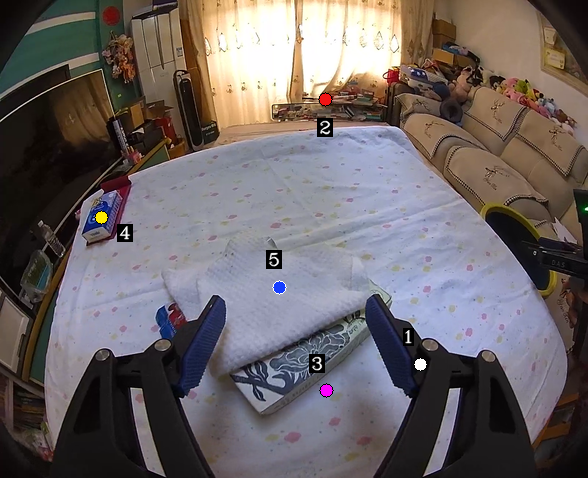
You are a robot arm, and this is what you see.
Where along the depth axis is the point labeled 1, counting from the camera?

6.3 centimetres.

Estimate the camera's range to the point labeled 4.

23.3 centimetres.

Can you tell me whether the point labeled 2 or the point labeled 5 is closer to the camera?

The point labeled 5.

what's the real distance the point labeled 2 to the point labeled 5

258.1 centimetres.

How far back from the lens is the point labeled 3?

12.9 centimetres.

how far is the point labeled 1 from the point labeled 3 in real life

9.0 centimetres.

